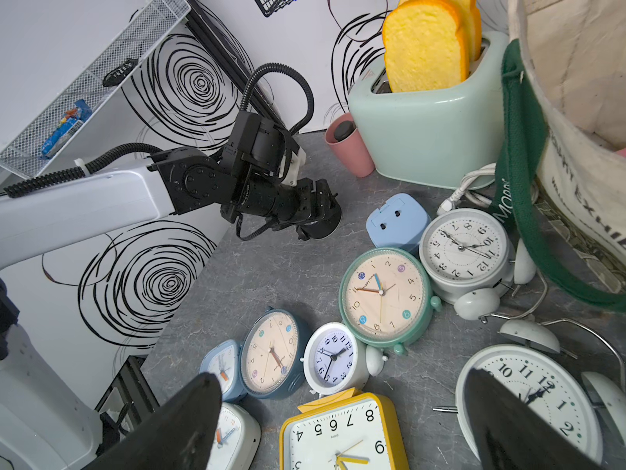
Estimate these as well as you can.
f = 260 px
**Question:** From the fingertips, how far forward (along the gripper axis) is the canvas bag seen at column 625, row 227 (inches)? Format: JSON
**Answer:** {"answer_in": 2.9}

**Question:** Work out where to send the fingers, relative to themselves, to reach the toaster seen at column 429, row 134. Answer in inches. Format: JSON Count right and up and forward as positive.
**Answer:** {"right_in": 4.5, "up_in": 1.7, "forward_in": 12.1}

**Question:** In the wrist view, how should the gripper be shifted to sit in line with the canvas bag seen at column 625, row 227 (inches)? Format: JSON Use signs: + is right and up.
**Answer:** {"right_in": 6.3, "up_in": 1.0}

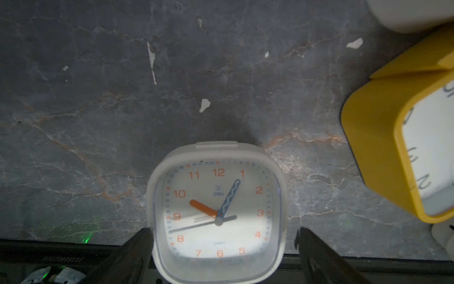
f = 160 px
**Question:** From the fingertips, how far forward (along the gripper axis) is the white square alarm clock seen at column 217, row 209 (inches)? Format: JSON
**Answer:** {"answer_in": 0.6}

**Question:** In the wrist view, how should the gripper be shifted to sit in line with the white square alarm clock seen at column 217, row 209 (inches)? Format: JSON Positive means right and up.
**Answer:** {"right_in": -0.2, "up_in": 0.0}

